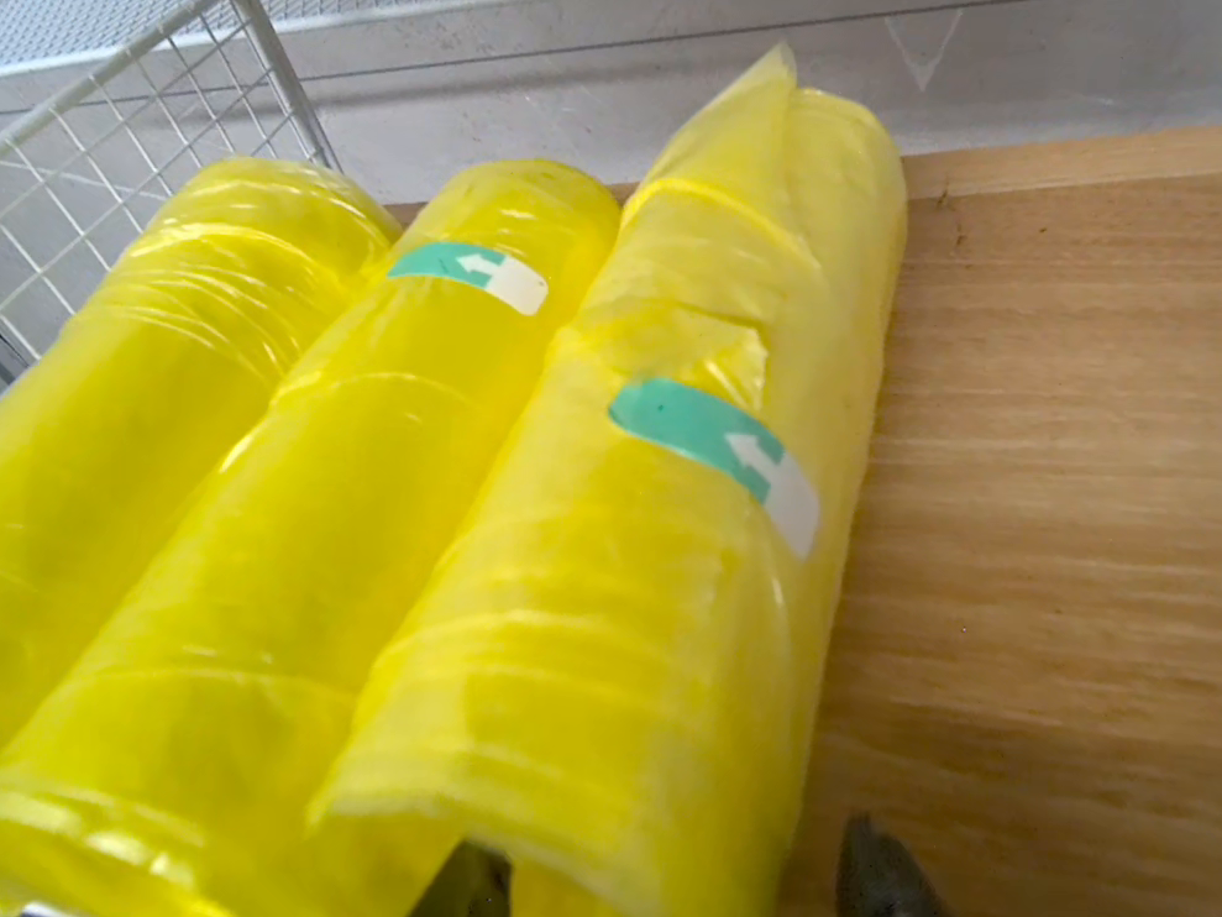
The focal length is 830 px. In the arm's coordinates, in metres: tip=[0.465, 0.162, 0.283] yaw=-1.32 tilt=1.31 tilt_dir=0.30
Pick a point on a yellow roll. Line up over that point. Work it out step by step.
Yellow roll: at (638, 488)
Spot straight below the gripper: (692, 870)
Error right in the picture ≈ 0.000 m
Error up in the picture ≈ 0.024 m
Picture right, in the arm's axes = (cos(yaw), sin(yaw)) = (cos(-1.32), sin(-1.32)) = (0.248, -0.969)
Picture up, in the arm's axes = (-sin(yaw), cos(yaw)) = (0.969, 0.248)
Move = error right * picture right + error up * picture up = 0.000 * (0.248, -0.969) + 0.024 * (0.969, 0.248) = (0.023, 0.006) m
New position = tip + move = (0.465, 0.162) + (0.023, 0.006) = (0.488, 0.168) m
Length of the move = sqrt(0.023^2 + 0.006^2) = 0.024 m
Lined up before moving (within 0.02 m)? 0.024 >= 0.02, so no
